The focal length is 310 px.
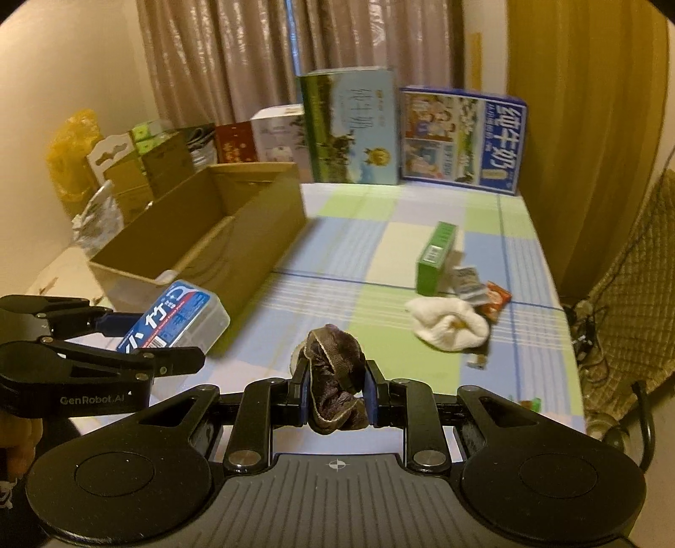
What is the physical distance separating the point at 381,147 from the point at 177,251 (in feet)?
1.575

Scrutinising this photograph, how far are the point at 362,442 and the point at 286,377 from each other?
122 mm

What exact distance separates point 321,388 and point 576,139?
865mm

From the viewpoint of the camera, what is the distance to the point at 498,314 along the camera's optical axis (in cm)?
40.0

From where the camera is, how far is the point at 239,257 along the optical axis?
42.4 cm

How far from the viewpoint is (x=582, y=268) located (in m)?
0.795

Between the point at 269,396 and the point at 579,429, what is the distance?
1.196ft

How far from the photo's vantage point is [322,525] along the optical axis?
1.60 inches

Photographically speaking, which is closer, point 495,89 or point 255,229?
point 255,229

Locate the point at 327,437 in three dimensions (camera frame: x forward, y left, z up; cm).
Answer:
(30.4, 1.0, -15.2)

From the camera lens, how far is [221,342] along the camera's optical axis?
0.411 meters

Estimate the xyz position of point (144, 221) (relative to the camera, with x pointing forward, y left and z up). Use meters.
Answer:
(0.467, 0.334, 0.121)

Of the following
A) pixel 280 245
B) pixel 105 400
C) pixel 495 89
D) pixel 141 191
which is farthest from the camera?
pixel 141 191

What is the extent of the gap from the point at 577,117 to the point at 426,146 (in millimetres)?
424

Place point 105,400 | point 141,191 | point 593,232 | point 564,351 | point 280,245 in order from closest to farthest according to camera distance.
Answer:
point 105,400 → point 564,351 → point 280,245 → point 593,232 → point 141,191

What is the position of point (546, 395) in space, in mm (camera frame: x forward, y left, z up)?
(299, -247, -122)

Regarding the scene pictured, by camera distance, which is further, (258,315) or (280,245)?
(280,245)

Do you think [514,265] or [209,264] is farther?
[514,265]

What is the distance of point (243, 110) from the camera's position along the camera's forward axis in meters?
1.519

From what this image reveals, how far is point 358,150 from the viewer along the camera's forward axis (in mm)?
659

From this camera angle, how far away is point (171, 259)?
0.546m

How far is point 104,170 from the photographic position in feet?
3.872

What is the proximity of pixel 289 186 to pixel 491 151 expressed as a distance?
0.447 metres
